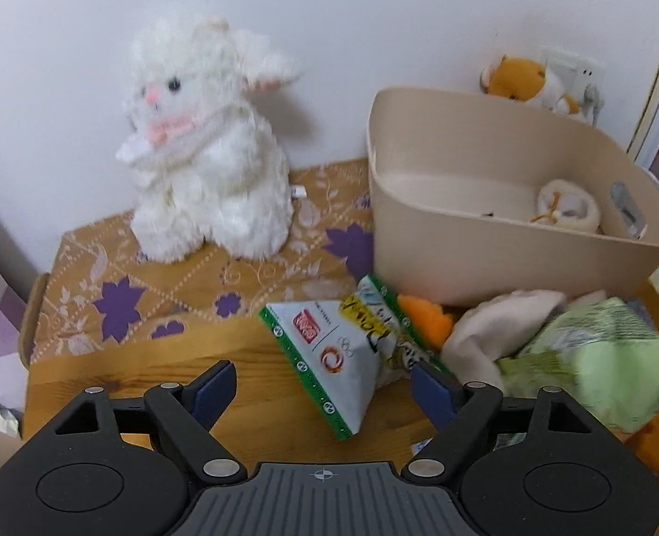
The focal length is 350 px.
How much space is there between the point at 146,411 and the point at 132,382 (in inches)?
8.75

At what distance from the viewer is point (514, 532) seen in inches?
1.48

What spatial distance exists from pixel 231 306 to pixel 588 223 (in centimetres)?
38.4

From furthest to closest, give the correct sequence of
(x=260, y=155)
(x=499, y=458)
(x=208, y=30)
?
(x=260, y=155) > (x=208, y=30) > (x=499, y=458)

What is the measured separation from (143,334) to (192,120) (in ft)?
0.639

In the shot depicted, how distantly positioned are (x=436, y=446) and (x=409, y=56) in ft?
1.355

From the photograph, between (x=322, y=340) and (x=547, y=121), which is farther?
(x=547, y=121)

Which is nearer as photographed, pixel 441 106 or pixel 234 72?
pixel 234 72

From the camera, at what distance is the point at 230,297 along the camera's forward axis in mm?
313

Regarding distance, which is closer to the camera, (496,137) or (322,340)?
(322,340)

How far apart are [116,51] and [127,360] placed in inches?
11.99

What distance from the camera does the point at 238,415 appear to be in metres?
0.245

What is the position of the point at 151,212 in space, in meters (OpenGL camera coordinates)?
(-0.163, 0.053, -0.287)

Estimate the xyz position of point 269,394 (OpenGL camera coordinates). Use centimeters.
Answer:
(-4.7, -9.8, -25.7)

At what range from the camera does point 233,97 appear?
0.249 meters

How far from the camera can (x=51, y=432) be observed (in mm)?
57

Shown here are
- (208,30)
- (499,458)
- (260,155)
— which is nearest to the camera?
(499,458)

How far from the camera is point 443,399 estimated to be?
0.104m

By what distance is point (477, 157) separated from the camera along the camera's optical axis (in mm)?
372

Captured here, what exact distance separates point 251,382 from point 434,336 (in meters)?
0.148

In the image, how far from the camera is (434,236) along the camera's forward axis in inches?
8.42

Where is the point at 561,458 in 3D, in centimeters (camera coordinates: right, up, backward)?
(5.0, -4.0, -5.3)

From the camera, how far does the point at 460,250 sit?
0.718ft
